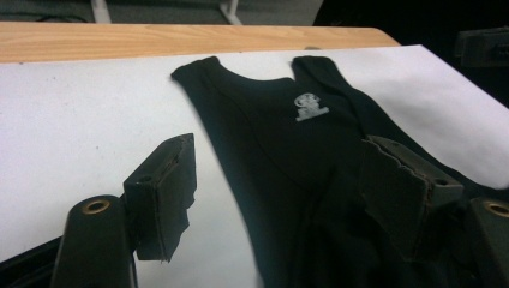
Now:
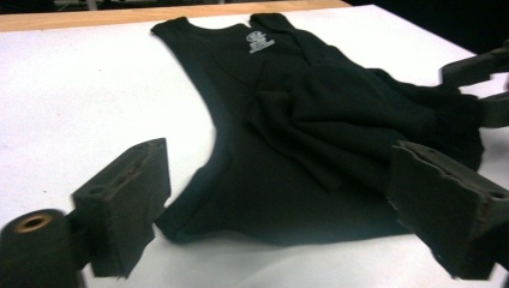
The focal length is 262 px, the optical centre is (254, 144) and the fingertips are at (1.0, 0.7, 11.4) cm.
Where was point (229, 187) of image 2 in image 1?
out of view
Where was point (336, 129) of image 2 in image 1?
out of view
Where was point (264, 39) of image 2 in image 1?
[317, 104]
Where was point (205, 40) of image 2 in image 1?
[241, 96]
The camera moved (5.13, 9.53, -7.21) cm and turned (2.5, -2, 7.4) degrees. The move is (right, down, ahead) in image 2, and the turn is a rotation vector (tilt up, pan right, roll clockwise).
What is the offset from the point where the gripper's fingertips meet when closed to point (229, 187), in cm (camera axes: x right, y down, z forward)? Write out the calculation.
In image 1: out of view, so can't triangulate
Depth by eye ≈ 17.8 cm
Right of the camera = (x - centre x) · depth / focal length = (229 - 254) · 17.8 / 262 = -1.7 cm
Down from the camera = (y - centre y) · depth / focal length = (187 - 144) · 17.8 / 262 = 2.9 cm
Offset = (right, down, depth) - fingertips = (-1.7, 2.9, 17.8) - (1.0, 0.7, 11.4) = (-2.7, 2.2, 6.4) cm
Is that point where the fingertips would close? no
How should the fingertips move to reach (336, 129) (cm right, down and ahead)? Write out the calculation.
In image 1: out of view, so can't triangulate
Depth by eye ≈ 18.0 cm
Right of the camera = (x - centre x) · depth / focal length = (336 - 254) · 18.0 / 262 = 5.6 cm
Down from the camera = (y - centre y) · depth / focal length = (129 - 144) · 18.0 / 262 = -1.0 cm
Offset = (right, down, depth) - fingertips = (5.6, -1.0, 18.0) - (1.0, 0.7, 11.4) = (4.6, -1.7, 6.6) cm
Is that point where the fingertips would close? no
